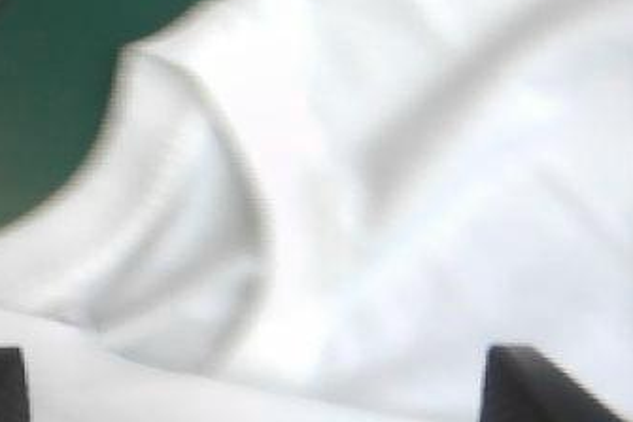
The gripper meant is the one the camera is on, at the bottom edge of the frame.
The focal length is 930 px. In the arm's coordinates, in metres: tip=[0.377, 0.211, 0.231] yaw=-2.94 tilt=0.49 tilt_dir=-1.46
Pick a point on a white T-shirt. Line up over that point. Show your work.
White T-shirt: pixel (545, 112)
Going straight down, the gripper lands at: (235, 335)
Offset right in the picture ≈ 0.099 m
Offset up in the picture ≈ 0.066 m
Picture right, in the arm's axes = (cos(yaw), sin(yaw)) = (cos(-2.94), sin(-2.94)) = (-0.980, -0.200)
Picture up, in the arm's axes = (-sin(yaw), cos(yaw)) = (0.200, -0.980)
Move = offset right * picture right + offset up * picture up = 0.099 * (-0.980, -0.200) + 0.066 * (0.200, -0.980) = (-0.084, -0.084) m
Target = tip + move = (0.377, 0.211) + (-0.084, -0.084) = (0.293, 0.127) m
Distance to move = sqrt((-0.084)^2 + (-0.084)^2) = 0.119 m
Lined up before the move (within 0.02 m)? 0.119 >= 0.02, so no
